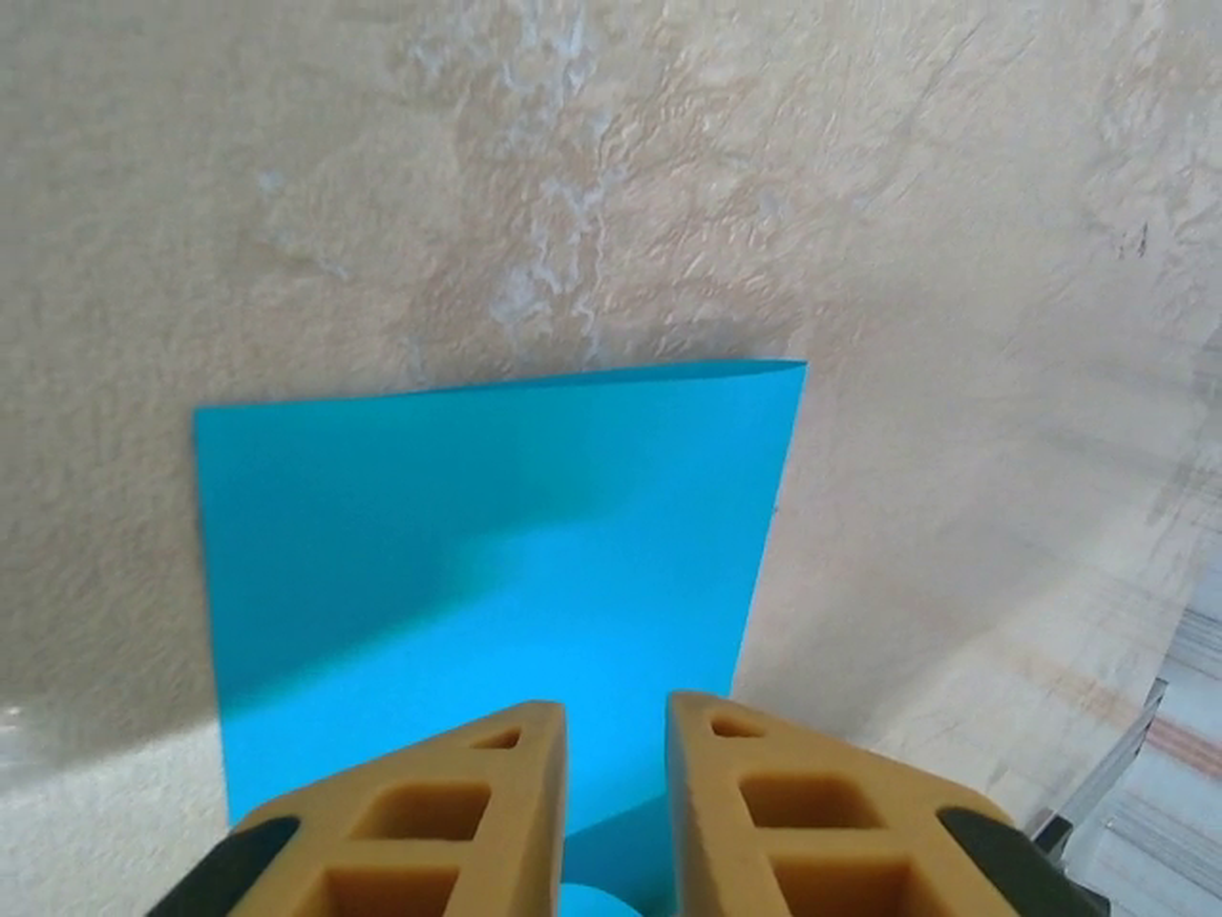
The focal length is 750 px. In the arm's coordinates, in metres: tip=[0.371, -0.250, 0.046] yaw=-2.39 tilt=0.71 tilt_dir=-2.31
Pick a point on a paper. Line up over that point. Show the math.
Paper: pixel (495, 514)
Where the gripper would land: (491, 624)
Error right in the picture: about 0.001 m
Error up in the picture: about 0.019 m
Picture right, in the arm's axes = (cos(yaw), sin(yaw)) = (cos(-2.39), sin(-2.39)) = (-0.731, -0.683)
Picture up, in the arm's axes = (-sin(yaw), cos(yaw)) = (0.683, -0.731)
Move = error right * picture right + error up * picture up = 0.001 * (-0.731, -0.683) + 0.019 * (0.683, -0.731) = (0.012, -0.015) m
Goal = tip + move = (0.371, -0.250) + (0.012, -0.015) = (0.383, -0.265) m
Length of the move = sqrt(0.012^2 + (-0.015)^2) = 0.019 m
Lined up already (within 0.02 m)? 0.019 < 0.02, so yes
